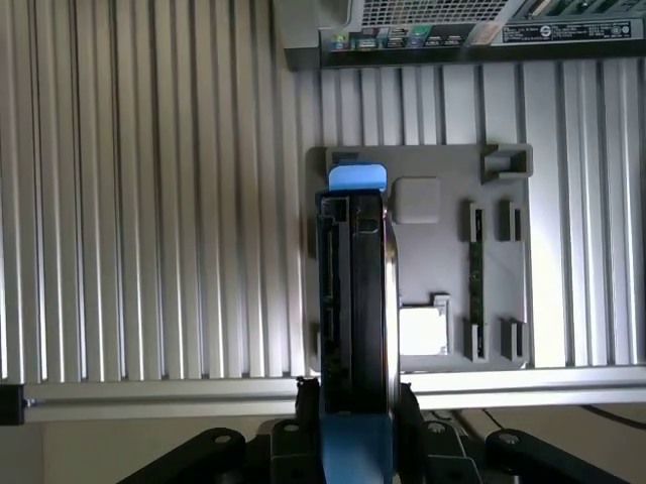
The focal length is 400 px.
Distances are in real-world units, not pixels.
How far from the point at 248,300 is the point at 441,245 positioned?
193mm

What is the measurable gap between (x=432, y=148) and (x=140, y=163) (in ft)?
0.935

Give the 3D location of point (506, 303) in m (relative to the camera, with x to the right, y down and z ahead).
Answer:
(0.175, 0.054, 0.376)

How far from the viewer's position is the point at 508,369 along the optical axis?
14.98 inches

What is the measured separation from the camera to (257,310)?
38.8 cm

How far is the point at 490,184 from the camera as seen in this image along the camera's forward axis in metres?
0.375

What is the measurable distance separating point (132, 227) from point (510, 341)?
1.225ft

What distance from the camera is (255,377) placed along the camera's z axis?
38.9 cm

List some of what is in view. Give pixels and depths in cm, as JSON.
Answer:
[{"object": "disk", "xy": [353, 292], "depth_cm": 11.6}]

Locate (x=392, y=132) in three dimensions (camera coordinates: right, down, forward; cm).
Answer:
(6.8, -11.1, 38.6)

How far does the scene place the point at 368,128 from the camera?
0.387m

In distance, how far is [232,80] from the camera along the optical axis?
0.389m

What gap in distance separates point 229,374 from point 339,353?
30.5 cm

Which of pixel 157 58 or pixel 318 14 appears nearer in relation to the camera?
pixel 318 14

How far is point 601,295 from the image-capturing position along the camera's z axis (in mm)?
382

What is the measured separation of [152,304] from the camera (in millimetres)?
389

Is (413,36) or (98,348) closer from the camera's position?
(413,36)
